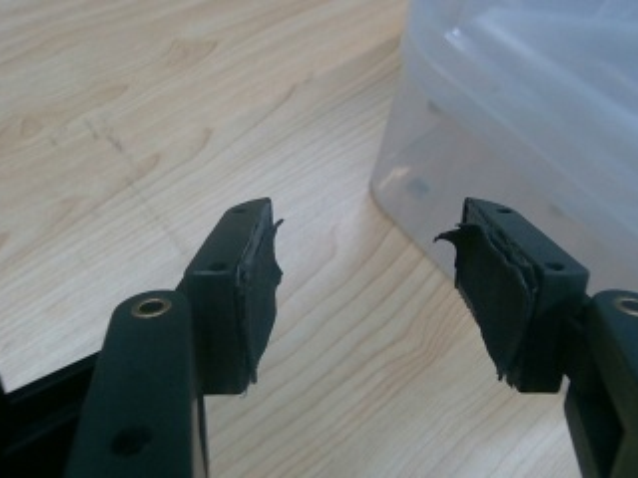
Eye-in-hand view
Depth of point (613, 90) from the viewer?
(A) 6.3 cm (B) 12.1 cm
(B)
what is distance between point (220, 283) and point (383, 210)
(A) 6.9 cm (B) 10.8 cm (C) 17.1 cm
(C)
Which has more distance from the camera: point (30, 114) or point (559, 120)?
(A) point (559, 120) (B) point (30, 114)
(B)
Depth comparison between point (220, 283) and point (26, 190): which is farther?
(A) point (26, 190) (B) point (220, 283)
(A)
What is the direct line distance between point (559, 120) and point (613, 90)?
1.6 cm
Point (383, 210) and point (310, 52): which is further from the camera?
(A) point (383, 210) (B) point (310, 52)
(B)
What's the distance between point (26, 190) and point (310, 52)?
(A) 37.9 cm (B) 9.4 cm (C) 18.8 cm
(C)
